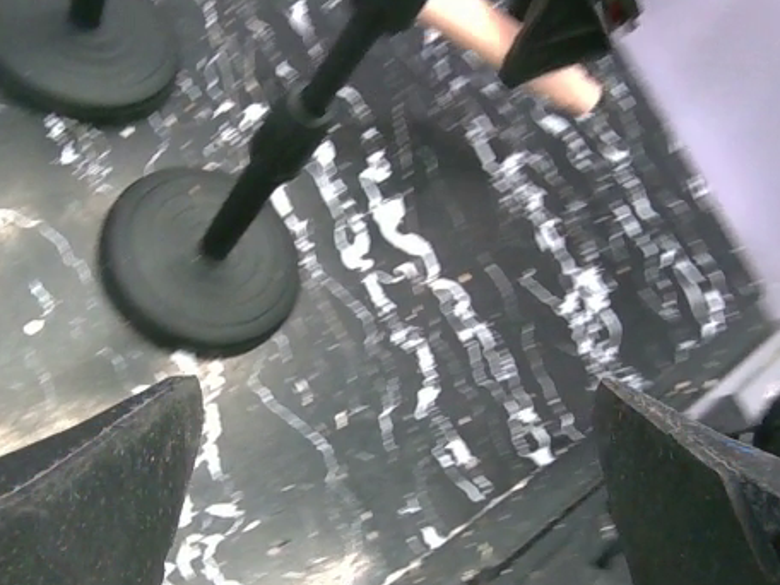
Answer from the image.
Left or right of the claw is the pale pink-beige microphone? -> With the gripper as reference, the pale pink-beige microphone sits to the right.
How much further along its pointing direction must the tool tip go to reach the level of the pale pink-beige microphone? -> The approach depth from the fingertips to the pale pink-beige microphone is about 348 mm.
